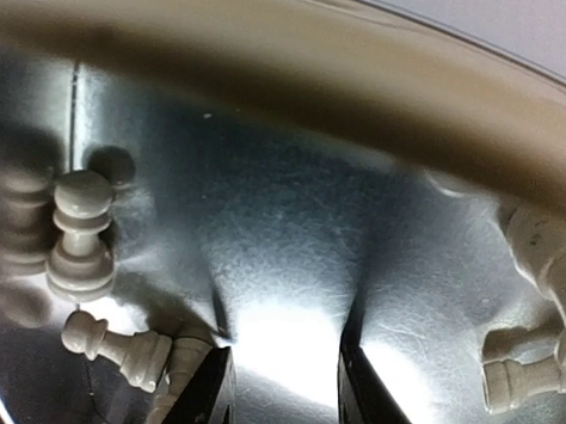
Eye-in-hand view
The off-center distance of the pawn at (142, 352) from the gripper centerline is 3.7 centimetres to the left.
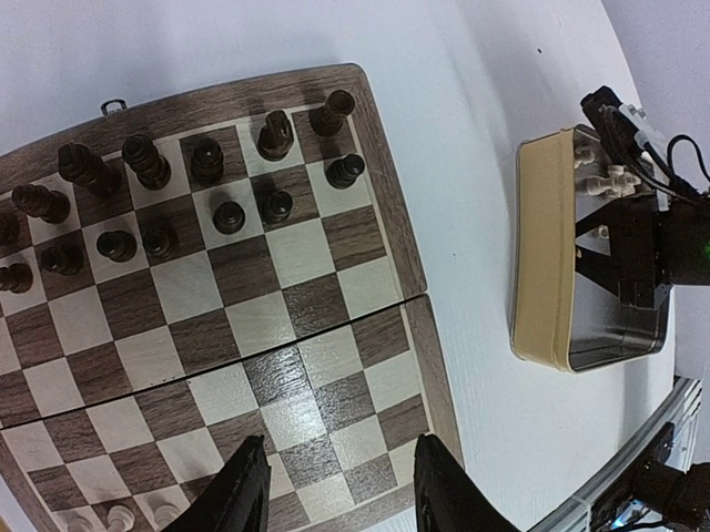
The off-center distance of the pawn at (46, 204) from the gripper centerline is 13.3 centimetres to the left.
